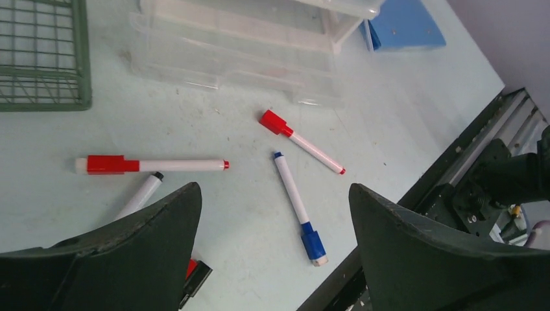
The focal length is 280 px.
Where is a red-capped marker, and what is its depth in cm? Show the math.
Position in the image: (272, 121)
Edge pixels: (263, 115), (343, 172)
Span in the image = √((343 − 263)² + (172 − 115)²) = 98 px
Physical span ≈ 10.5 cm
Depth = focal length × physical span ÷ span in the image = 280 × 10.5 ÷ 98 = 30.0 cm
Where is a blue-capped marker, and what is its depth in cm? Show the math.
Position in the image: (310, 236)
Edge pixels: (277, 152), (321, 265)
Span in the image = √((321 − 277)² + (265 − 152)²) = 121 px
Physical span ≈ 11.1 cm
Depth = focal length × physical span ÷ span in the image = 280 × 11.1 ÷ 121 = 25.7 cm
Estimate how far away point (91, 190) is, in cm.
20.1
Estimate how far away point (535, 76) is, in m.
0.551
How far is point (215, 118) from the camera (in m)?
0.261
